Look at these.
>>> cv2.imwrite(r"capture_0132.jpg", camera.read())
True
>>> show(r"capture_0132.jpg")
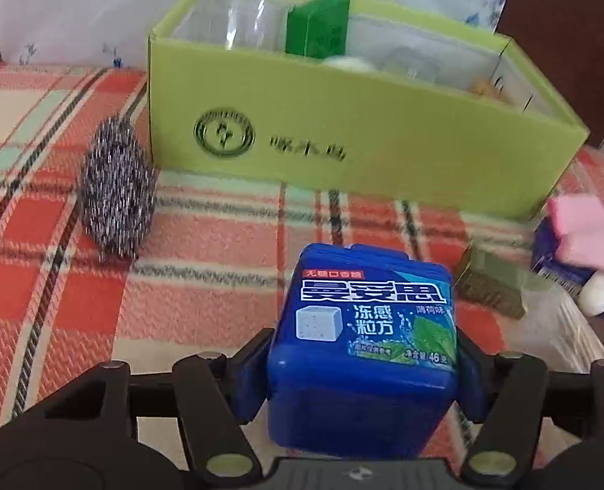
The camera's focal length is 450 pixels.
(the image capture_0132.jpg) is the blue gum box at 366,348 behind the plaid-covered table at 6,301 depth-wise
no
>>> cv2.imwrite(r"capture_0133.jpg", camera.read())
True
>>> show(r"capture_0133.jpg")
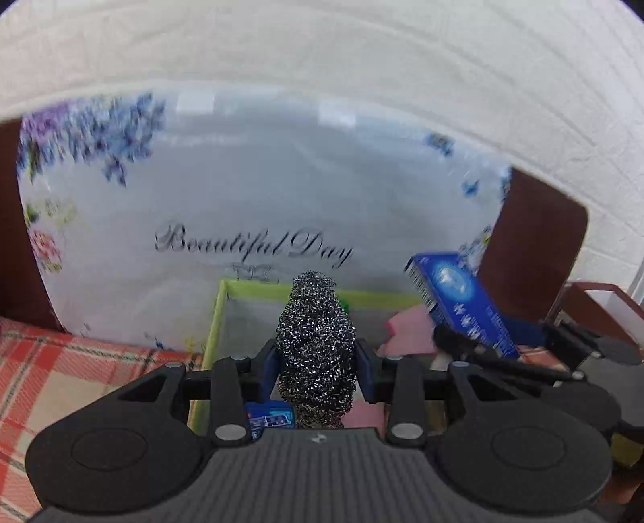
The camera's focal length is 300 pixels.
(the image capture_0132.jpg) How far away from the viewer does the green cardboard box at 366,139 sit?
I'd say 25.5 cm.
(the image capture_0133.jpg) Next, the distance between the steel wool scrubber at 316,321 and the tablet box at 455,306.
Close to 11.4 cm.
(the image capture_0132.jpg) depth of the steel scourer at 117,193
20.8 cm, roughly.
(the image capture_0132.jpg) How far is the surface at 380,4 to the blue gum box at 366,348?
Approximately 31.5 cm.
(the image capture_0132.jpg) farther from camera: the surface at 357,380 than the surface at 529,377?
yes
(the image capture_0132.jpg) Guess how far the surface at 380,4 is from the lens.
33.1 cm from the camera.
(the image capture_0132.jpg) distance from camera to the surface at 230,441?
Roughly 7.0 cm from the viewpoint.
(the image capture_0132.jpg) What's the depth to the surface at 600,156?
About 41.6 cm from the camera.
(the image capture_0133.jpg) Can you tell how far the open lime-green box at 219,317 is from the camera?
About 22.2 cm.
